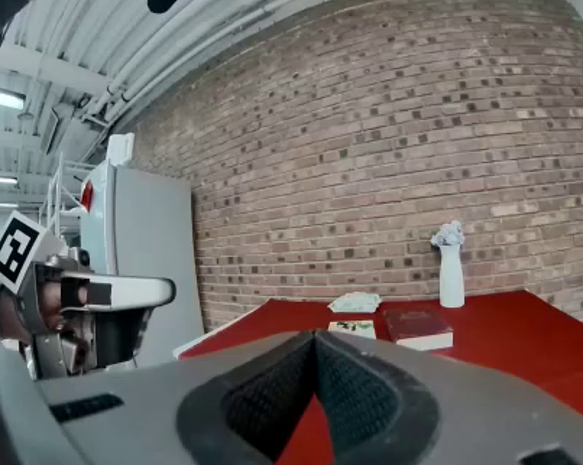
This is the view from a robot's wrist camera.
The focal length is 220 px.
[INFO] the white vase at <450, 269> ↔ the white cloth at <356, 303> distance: 381 mm
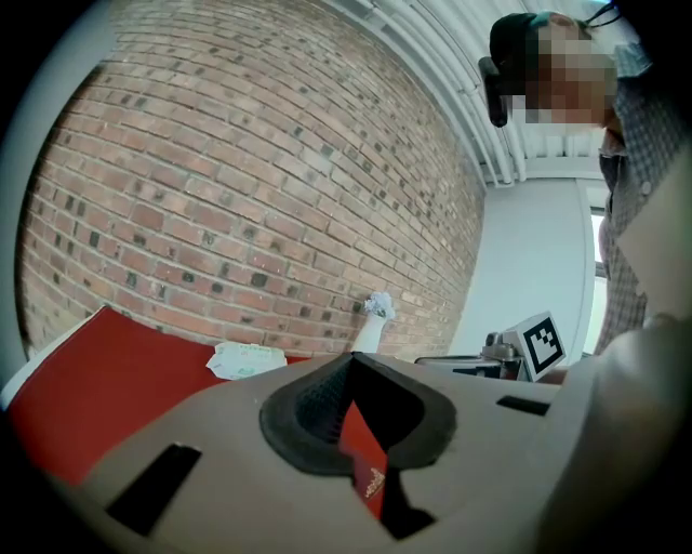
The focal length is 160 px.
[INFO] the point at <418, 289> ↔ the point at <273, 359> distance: 777 mm
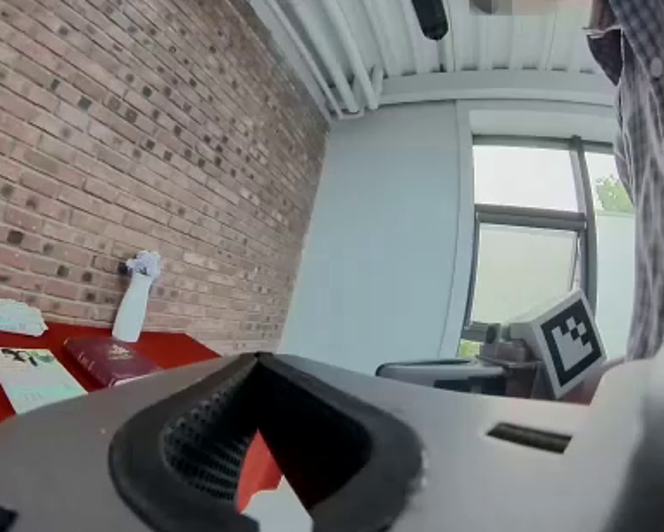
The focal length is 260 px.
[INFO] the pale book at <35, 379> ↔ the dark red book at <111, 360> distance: 183 mm
